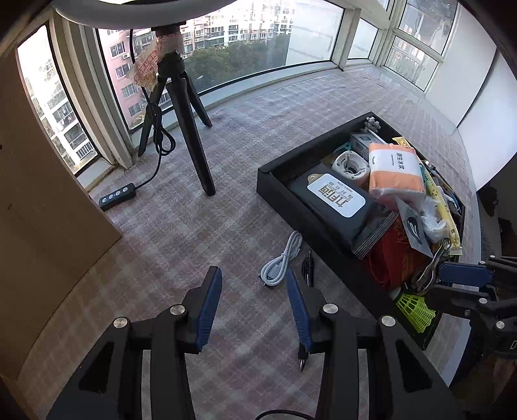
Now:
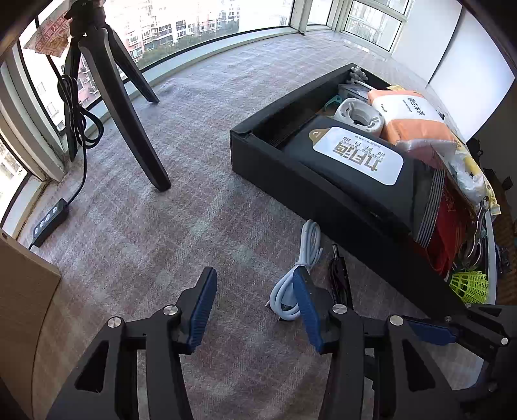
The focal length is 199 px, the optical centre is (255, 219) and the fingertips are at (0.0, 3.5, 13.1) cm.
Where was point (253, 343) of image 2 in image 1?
[245, 296]
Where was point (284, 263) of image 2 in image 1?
[275, 253]
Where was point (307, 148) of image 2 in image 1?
[303, 186]
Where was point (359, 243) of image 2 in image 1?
[324, 251]
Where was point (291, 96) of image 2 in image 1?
[304, 147]
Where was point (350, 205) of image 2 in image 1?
[318, 227]
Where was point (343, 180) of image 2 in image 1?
[318, 210]
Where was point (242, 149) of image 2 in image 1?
[263, 181]
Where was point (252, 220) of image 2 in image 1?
[262, 224]
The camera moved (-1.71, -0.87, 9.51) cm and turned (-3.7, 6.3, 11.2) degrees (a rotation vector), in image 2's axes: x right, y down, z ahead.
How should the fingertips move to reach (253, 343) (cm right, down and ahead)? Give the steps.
In image 1: (245, 296)
Lens distortion: too large to triangulate
Estimated depth ≈ 11.5 cm
Right of the camera ≈ -0.2 cm
Down from the camera ≈ 8.3 cm
Offset = (right, down, depth) - fingertips = (-0.2, 8.3, 11.5) - (0.0, 3.5, 13.1) = (-0.2, 4.8, -1.6) cm
Between the fingers? no
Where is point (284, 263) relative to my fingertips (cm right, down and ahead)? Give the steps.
In image 1: (275, 253)
Lens distortion: small
Corrected for the turn = (275, 253) rotated by (3.7, -6.3, -11.2) degrees = (258, 237)
Parallax in x = 258 - 284 = -26 px
Pixels from centre = 258 - 255 = 3 px
Depth = (focal length · move right - pixels from centre · move ahead) / parallax = (199 · (-1.71) - 3 · 9.51) / (-26) = (-340.29 - 28.53) / (-26) = -368.82 / (-26) = 14.2 cm
Right of the camera = (x - centre x) · depth / focal length = (284 - 255) · 14.2 / 199 = 2.1 cm
Down from the camera = (y - centre y) · depth / focal length = (263 - 219) · 14.2 / 199 = 3.1 cm
Offset = (right, down, depth) - fingertips = (2.1, 3.1, 14.2) - (0.0, 3.5, 13.1) = (2.1, -0.4, 1.1) cm
Between the fingers? maybe
